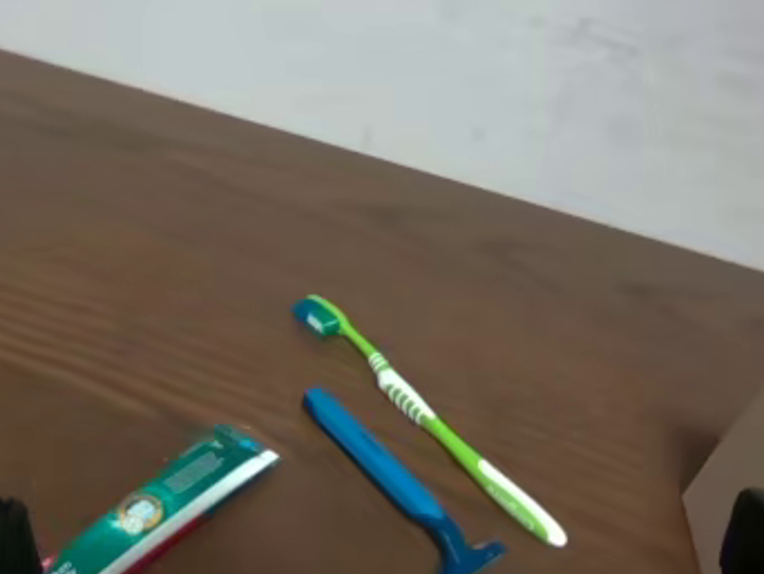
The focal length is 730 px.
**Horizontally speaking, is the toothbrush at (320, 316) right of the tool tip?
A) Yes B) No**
B) No

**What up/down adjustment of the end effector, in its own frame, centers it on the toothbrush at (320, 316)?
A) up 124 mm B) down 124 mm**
B) down 124 mm

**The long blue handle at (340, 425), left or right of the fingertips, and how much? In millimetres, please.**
left 10 mm

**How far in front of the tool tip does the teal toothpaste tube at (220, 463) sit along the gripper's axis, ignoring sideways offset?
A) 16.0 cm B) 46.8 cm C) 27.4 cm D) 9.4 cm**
A) 16.0 cm

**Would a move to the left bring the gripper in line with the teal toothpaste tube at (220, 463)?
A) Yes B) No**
A) Yes

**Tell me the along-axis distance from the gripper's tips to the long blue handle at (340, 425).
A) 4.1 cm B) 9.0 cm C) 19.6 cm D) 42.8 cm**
C) 19.6 cm

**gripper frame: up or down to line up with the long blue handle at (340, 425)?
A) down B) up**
A) down

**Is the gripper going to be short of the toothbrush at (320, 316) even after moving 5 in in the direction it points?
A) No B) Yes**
B) Yes

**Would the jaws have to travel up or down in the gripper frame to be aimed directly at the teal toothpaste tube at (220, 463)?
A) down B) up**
A) down

